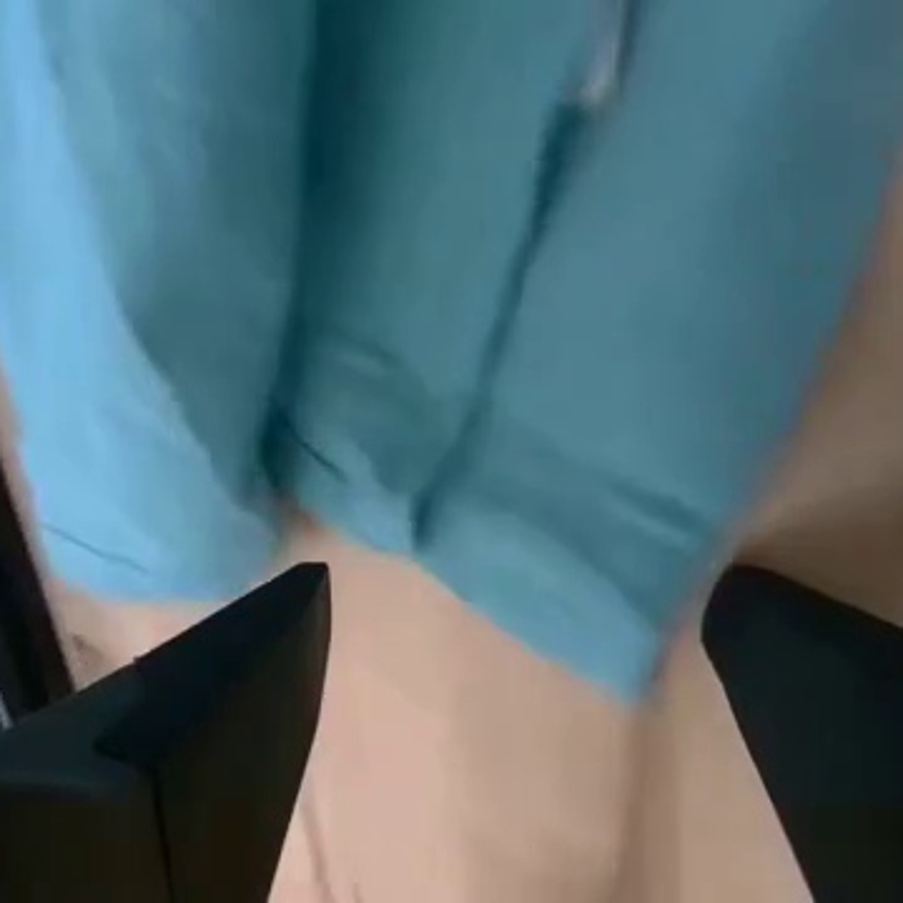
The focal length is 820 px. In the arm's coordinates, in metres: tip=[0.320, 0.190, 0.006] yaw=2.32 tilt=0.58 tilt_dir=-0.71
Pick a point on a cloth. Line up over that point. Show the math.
Cloth: pixel (247, 176)
Going straight down, the gripper lands at: (573, 562)
Gap right in the picture ≈ -0.044 m
Gap up in the picture ≈ 0.053 m
Picture right, in the arm's axes = (cos(yaw), sin(yaw)) = (cos(2.32), sin(2.32)) = (-0.681, 0.732)
Picture up, in the arm's axes = (-sin(yaw), cos(yaw)) = (-0.732, -0.681)
Move = gap right × picture right + gap up × picture up = -0.044 × (-0.681, 0.732) + 0.053 × (-0.732, -0.681) = (-0.009, -0.068) m
Target = tip + move = (0.320, 0.190) + (-0.009, -0.068) = (0.311, 0.122) m
Length of the move = √((-0.009)² + (-0.068)²) = 0.069 m
Lined up to begin with (within 0.02 m)? 0.069 ≥ 0.02, so no
